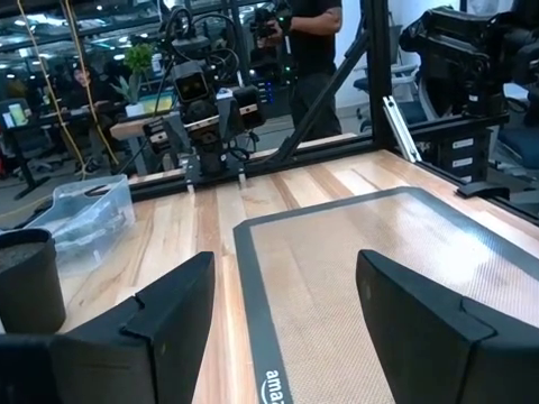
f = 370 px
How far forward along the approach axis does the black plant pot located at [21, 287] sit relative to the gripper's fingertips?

207 mm

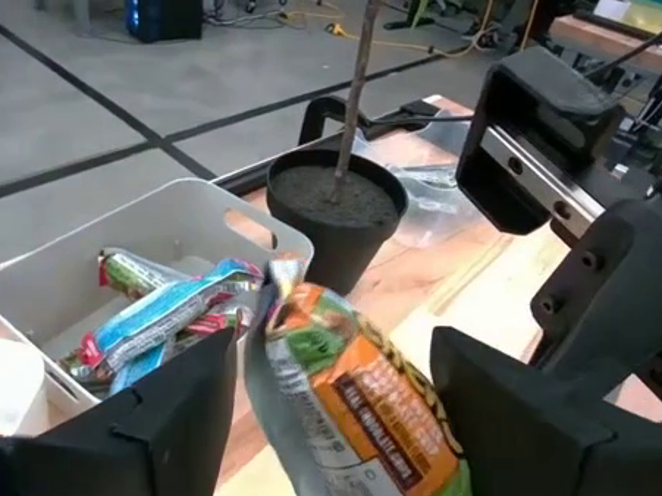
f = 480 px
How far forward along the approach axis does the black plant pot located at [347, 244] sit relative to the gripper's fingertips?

270 mm

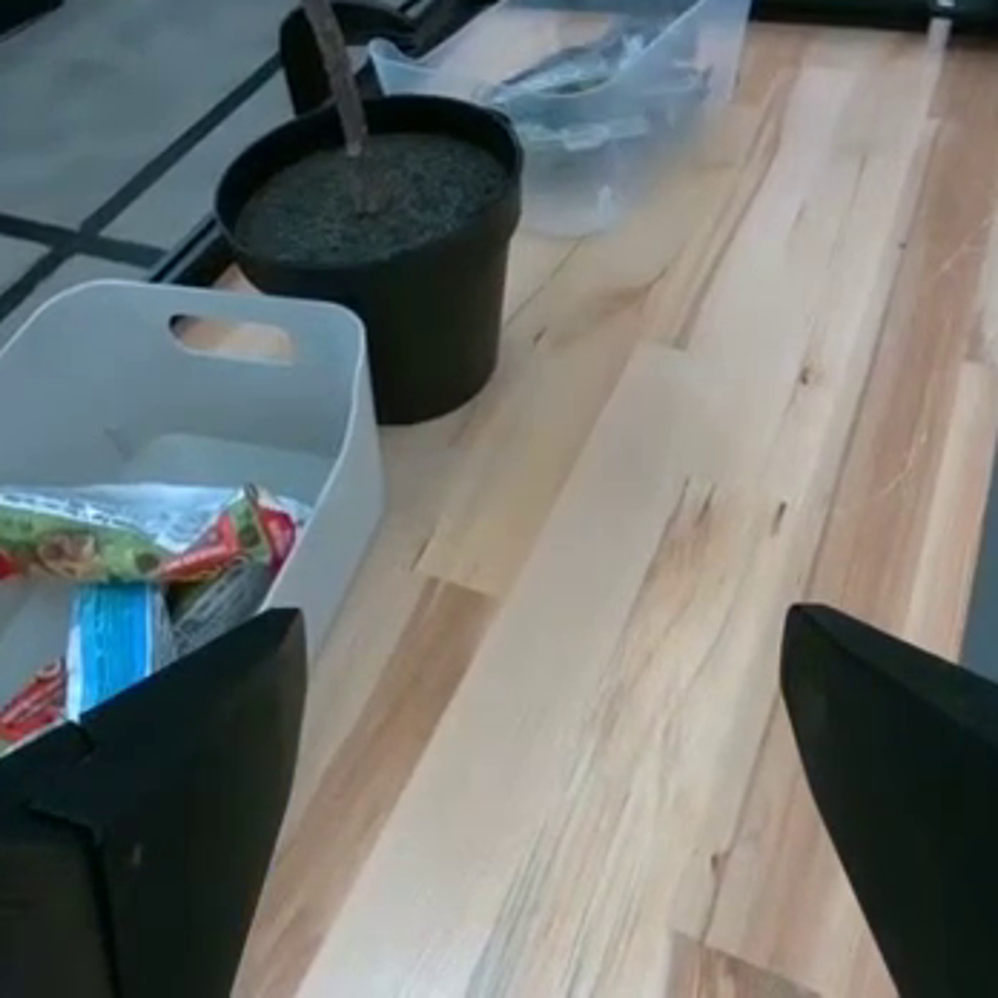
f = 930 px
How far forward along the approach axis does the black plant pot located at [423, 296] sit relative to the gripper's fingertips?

257 mm

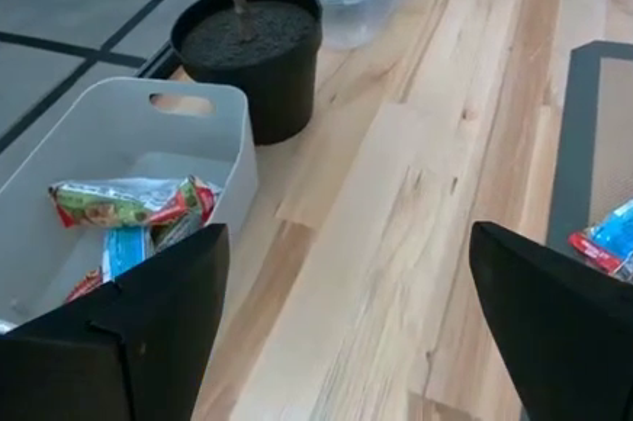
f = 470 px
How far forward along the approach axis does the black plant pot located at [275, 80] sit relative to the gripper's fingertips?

262 mm

